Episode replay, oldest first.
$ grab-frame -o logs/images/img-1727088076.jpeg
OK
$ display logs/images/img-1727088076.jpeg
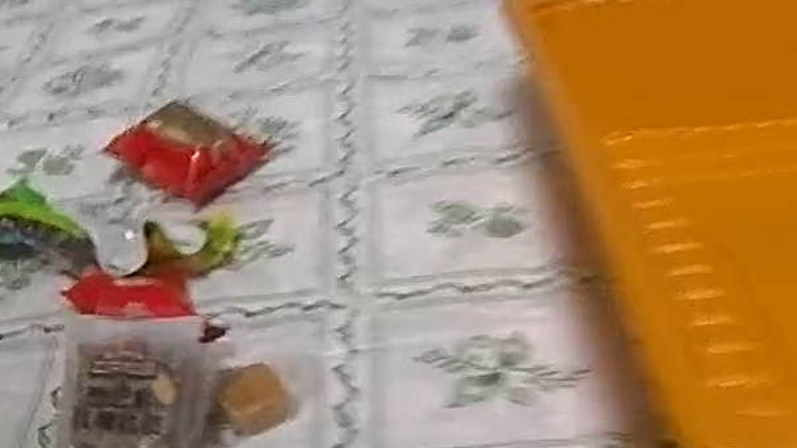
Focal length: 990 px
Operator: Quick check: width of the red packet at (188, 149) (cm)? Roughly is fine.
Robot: Roughly 4 centimeters.
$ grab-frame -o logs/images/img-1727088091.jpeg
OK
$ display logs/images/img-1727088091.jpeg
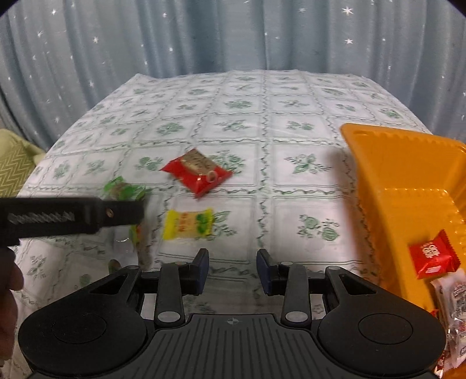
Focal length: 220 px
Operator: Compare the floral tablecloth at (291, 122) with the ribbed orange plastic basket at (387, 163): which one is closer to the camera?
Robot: The ribbed orange plastic basket.
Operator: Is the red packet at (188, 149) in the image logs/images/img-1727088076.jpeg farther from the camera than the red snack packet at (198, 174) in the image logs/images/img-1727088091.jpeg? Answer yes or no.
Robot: Yes.
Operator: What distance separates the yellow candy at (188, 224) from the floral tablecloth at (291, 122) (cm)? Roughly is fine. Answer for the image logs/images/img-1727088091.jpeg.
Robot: Roughly 22 centimeters.
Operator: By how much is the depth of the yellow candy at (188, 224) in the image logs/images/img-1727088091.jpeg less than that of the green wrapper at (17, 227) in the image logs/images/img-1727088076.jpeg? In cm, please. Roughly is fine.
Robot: 19 centimeters.
